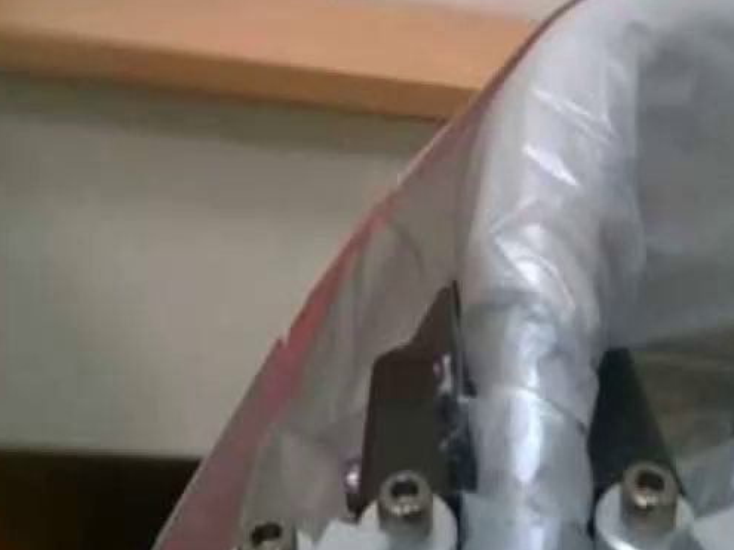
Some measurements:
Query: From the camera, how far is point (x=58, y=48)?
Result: 33.3 cm, roughly.
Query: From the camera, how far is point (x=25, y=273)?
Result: 37.5 cm, roughly.
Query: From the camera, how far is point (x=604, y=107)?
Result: 12.6 cm, roughly.
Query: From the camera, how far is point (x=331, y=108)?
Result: 35.2 cm, roughly.
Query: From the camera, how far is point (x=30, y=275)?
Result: 37.5 cm, roughly.
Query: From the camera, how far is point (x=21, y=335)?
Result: 38.4 cm, roughly.
